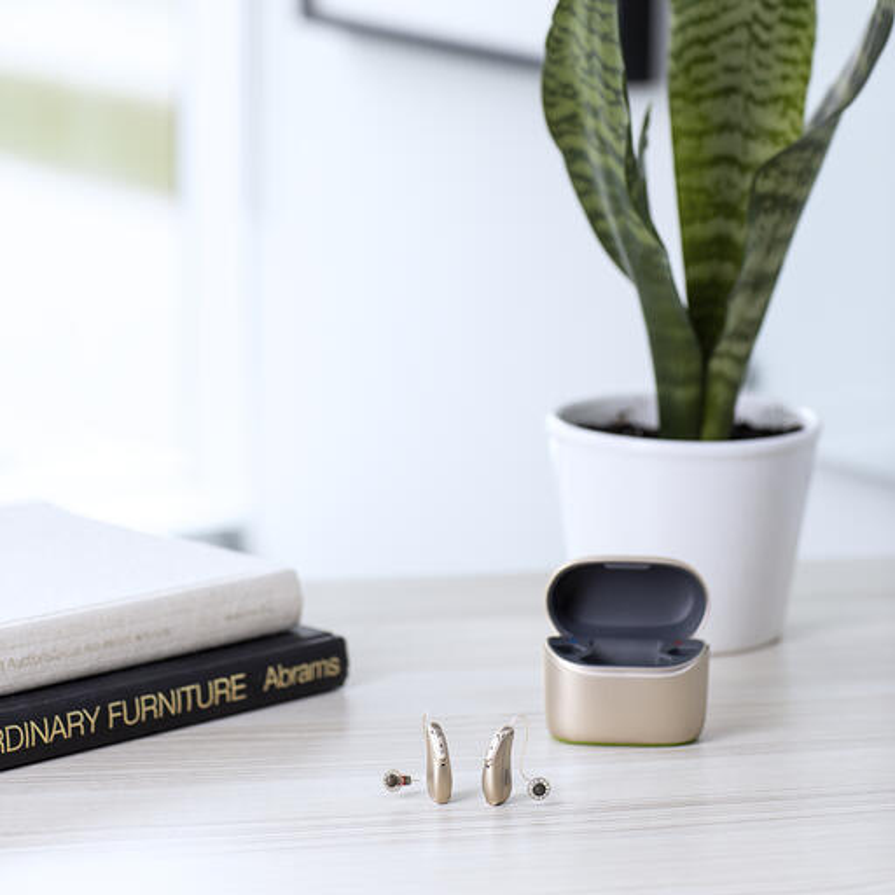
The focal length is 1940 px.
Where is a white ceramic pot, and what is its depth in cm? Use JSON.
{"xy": [691, 504], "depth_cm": 84.2}
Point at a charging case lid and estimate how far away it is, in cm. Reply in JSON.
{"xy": [626, 598], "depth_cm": 76.7}
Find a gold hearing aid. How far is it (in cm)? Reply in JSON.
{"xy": [504, 768], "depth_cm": 68.9}
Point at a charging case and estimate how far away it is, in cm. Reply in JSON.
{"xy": [626, 652], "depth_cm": 76.3}
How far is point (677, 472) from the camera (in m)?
0.839
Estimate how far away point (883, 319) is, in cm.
120.9
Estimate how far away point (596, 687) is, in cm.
73.2
